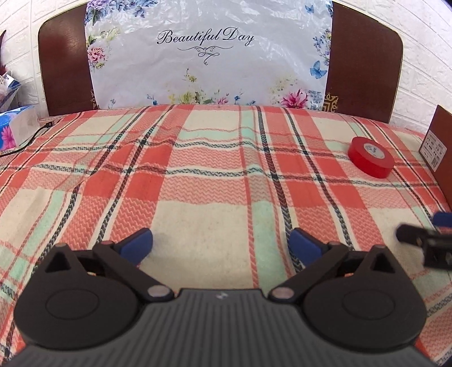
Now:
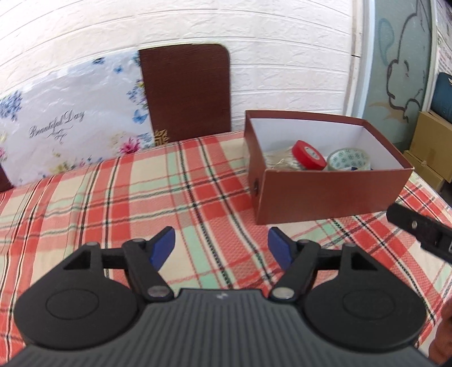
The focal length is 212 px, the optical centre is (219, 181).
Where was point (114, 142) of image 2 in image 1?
[279, 87]
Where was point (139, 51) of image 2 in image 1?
[332, 2]
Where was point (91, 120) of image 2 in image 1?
[259, 49]
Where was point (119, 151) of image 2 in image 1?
[280, 101]
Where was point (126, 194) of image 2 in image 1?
[325, 148]
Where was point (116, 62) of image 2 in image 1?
[309, 1]
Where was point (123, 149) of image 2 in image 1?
[286, 101]
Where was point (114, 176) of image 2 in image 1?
[294, 124]
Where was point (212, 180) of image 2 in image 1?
[407, 164]
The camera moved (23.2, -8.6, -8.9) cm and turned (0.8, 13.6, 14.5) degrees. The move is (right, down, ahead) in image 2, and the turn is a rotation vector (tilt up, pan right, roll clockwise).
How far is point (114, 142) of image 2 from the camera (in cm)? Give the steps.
Same point in image 1: (279, 87)
Lens distortion: too large to triangulate
Depth by eye ≈ 45.6 cm
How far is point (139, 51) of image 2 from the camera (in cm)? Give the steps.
Same point in image 1: (332, 2)
Lens distortion: too large to triangulate
Depth by eye ≈ 36.5 cm
